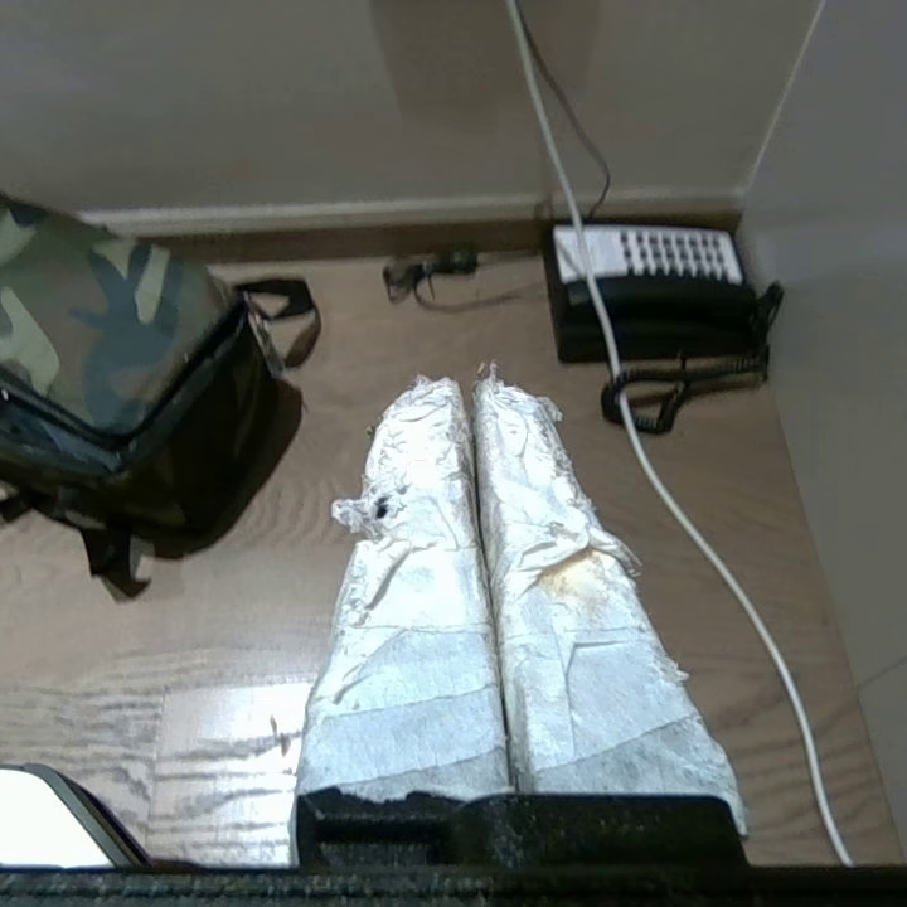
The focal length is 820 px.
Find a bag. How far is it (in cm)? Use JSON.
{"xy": [83, 363], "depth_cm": 68.5}
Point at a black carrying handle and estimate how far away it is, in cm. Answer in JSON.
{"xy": [290, 287], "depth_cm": 91.5}
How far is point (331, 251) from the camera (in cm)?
94.0
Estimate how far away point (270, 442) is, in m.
0.840
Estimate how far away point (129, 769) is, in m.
0.688
